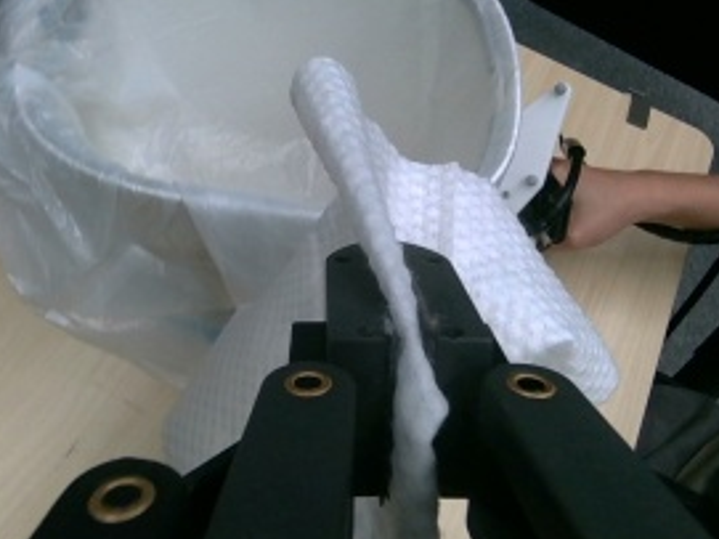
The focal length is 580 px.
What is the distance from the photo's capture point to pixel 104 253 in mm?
219

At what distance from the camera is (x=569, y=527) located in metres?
0.052

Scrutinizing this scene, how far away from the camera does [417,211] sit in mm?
143

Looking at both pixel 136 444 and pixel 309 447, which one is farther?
pixel 136 444

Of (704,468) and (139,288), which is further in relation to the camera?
(704,468)

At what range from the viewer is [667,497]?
0.178 feet

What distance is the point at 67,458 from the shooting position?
0.369 m

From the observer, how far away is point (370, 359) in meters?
0.080

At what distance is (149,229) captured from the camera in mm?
211

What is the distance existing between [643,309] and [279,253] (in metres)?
0.400

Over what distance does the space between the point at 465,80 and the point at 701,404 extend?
452 mm

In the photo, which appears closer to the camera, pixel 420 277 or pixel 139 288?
pixel 420 277

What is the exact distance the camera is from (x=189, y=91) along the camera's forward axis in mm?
334

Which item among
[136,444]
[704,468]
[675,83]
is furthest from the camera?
[675,83]

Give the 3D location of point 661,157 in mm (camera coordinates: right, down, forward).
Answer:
(301, -112, 585)

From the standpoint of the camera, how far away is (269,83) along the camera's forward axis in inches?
13.62

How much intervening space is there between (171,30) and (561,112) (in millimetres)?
223

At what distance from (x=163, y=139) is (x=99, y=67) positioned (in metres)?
0.090

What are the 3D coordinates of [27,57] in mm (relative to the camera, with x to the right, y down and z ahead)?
(-127, -81, 211)

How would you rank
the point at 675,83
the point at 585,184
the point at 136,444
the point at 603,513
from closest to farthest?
the point at 603,513 → the point at 136,444 → the point at 585,184 → the point at 675,83

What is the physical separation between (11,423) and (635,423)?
0.448 meters

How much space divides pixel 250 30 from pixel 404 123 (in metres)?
0.108

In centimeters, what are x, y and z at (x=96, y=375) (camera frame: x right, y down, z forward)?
(-18.5, 7.4, 39.7)
